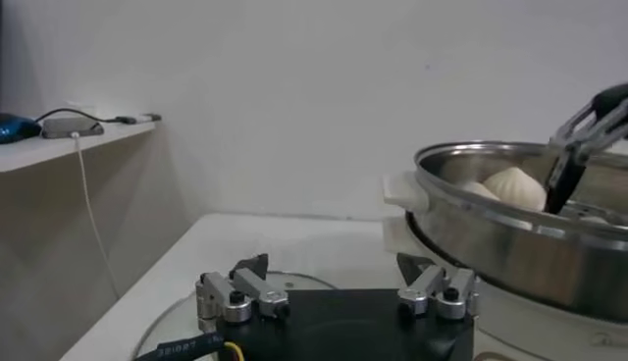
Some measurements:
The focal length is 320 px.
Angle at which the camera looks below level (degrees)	20
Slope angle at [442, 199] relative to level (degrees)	86
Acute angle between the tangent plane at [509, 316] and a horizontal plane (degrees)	83
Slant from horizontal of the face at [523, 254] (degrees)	89
